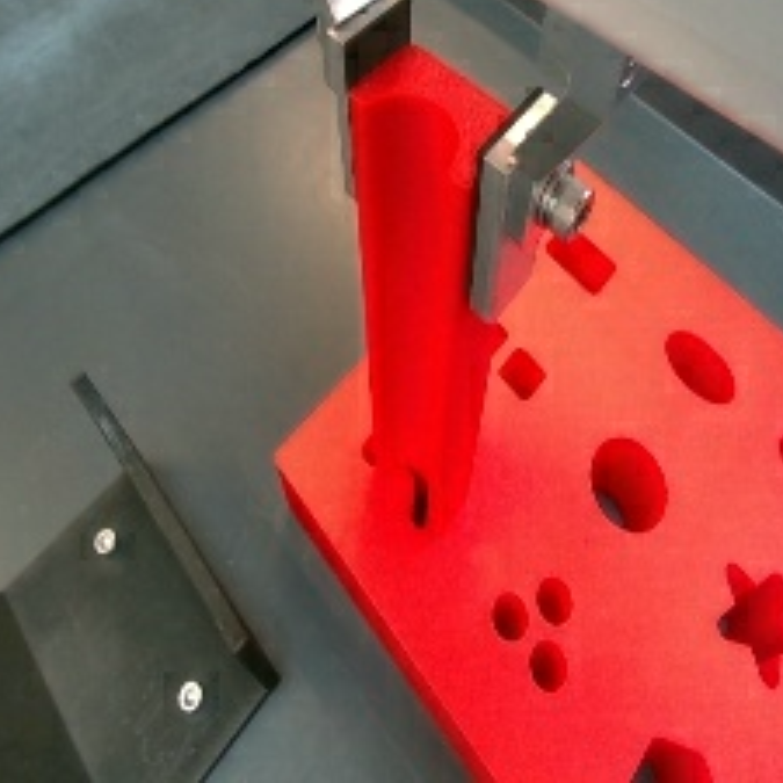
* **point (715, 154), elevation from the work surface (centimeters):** 0.0
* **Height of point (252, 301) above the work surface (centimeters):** 0.0
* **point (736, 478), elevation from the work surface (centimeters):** 4.9
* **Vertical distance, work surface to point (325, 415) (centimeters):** 5.1
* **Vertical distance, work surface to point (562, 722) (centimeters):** 5.1
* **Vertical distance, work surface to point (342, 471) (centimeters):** 5.0
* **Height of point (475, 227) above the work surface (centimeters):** 19.0
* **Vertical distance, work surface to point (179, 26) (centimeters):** 3.2
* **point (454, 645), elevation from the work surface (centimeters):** 5.0
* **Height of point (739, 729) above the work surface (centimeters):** 5.0
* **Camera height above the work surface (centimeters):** 28.5
